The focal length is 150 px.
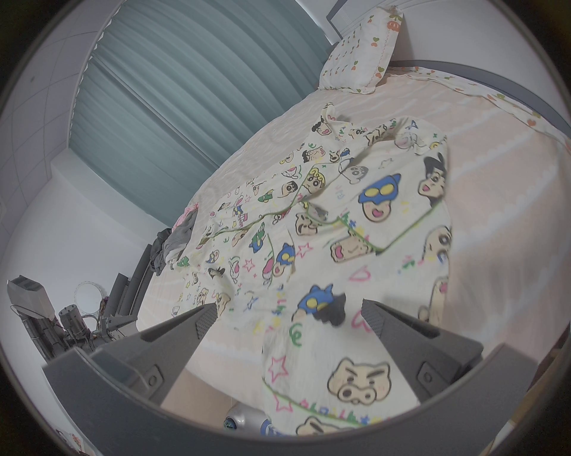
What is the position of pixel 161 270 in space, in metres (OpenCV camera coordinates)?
(-0.737, 0.254, 0.753)

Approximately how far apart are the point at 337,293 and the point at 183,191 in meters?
2.345

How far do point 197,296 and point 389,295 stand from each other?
37.3 cm

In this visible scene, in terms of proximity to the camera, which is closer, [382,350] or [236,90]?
[382,350]

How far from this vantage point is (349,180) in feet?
0.686

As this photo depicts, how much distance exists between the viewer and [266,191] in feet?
1.156

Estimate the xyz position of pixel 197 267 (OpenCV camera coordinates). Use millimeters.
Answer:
(-241, 107, 381)

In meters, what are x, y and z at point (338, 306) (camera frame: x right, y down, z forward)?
(0.048, 0.070, 0.124)

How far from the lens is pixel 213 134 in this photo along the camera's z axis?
1358mm

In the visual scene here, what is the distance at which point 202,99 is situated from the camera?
1.076 metres

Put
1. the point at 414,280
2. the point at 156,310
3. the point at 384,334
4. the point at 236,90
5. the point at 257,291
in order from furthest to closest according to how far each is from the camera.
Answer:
the point at 236,90, the point at 156,310, the point at 257,291, the point at 414,280, the point at 384,334

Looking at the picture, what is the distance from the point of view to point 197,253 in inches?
14.96

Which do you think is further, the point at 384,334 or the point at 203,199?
the point at 203,199

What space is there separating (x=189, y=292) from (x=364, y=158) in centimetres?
48.6

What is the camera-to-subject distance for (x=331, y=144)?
0.266 m

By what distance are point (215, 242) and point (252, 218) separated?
0.138 meters

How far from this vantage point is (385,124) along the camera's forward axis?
184 mm

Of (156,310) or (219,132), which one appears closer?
(156,310)

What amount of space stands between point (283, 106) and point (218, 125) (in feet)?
2.210

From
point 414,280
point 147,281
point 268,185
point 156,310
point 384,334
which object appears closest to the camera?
point 384,334

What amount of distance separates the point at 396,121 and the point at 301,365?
0.335 metres

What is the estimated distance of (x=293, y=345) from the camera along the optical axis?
12.6cm

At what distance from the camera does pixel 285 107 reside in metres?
1.211
